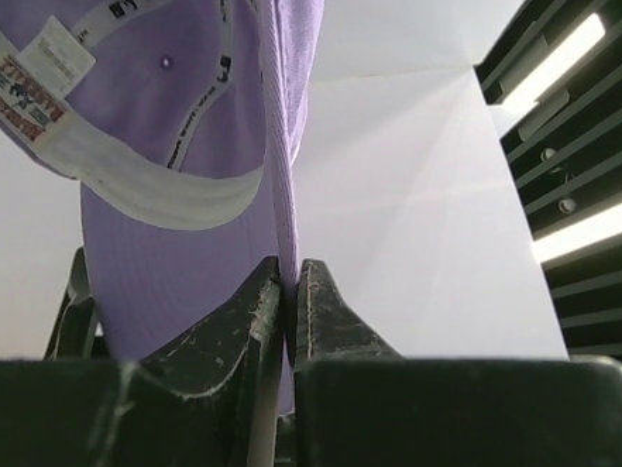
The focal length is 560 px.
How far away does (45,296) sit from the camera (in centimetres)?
83.2

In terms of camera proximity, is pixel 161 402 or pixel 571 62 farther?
pixel 571 62

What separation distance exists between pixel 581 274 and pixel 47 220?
2.470 metres

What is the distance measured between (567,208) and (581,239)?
0.656 feet

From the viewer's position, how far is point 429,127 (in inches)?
39.14

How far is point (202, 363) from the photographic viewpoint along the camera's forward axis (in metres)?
0.079

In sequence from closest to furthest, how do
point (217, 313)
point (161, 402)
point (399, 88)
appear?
point (161, 402), point (217, 313), point (399, 88)

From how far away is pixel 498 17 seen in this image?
0.910 meters

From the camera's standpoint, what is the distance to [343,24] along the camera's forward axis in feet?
2.765

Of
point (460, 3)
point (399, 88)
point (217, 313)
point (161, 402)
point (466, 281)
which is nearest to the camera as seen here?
point (161, 402)

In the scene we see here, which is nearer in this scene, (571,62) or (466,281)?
(466,281)

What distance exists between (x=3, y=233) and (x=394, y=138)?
65.5 centimetres

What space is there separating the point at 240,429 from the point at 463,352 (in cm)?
87.6

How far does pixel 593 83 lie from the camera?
231.5 cm

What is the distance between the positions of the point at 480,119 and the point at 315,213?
14.45 inches

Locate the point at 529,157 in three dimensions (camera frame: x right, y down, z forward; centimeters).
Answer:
(112.7, -39.4, 282.5)

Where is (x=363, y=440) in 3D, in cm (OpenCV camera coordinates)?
(0.3, 1.2, 3.2)

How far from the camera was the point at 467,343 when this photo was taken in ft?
2.944

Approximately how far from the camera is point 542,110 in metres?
2.656

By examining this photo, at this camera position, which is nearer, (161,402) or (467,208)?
(161,402)

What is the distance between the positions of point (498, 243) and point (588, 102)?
170.7 cm

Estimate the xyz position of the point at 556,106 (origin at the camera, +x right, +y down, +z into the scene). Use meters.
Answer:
(1.154, -0.597, 2.560)

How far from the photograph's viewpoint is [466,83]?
1.032 m
